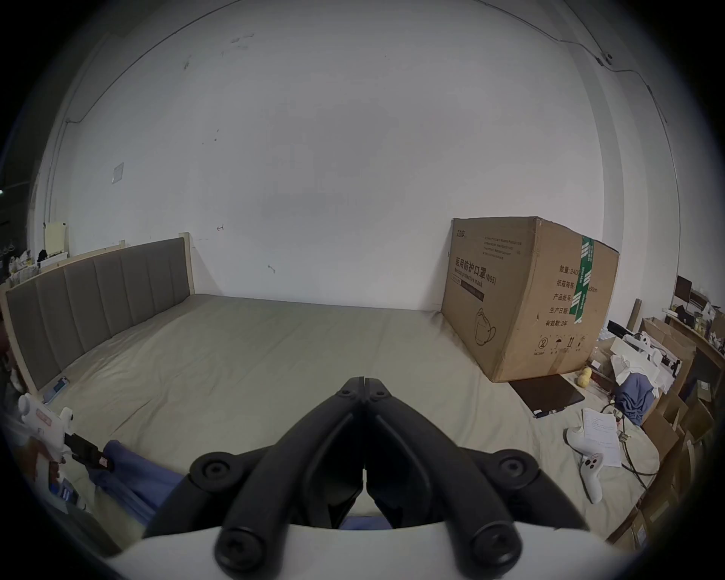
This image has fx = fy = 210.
Q1. Please estimate how far the spot at pixel (x=315, y=329) lies from the spot at pixel (x=499, y=394). (Unit: meters)
A1. 0.685 meters

Q2. Give me the depth of the spot at pixel (x=392, y=111). (Unit: meters)
A2. 0.835 meters

Q3. Which is closer: the spot at pixel (x=499, y=394), the spot at pixel (x=401, y=273)?
A3. the spot at pixel (x=499, y=394)

Q4. Which is farther from the spot the photo was taken from, the spot at pixel (x=315, y=329) or the spot at pixel (x=452, y=362)?
A4. the spot at pixel (x=315, y=329)

Q5. Tell me which of the spot at pixel (x=279, y=343) and the spot at pixel (x=472, y=427) is more distant from the lens.
A5. the spot at pixel (x=279, y=343)

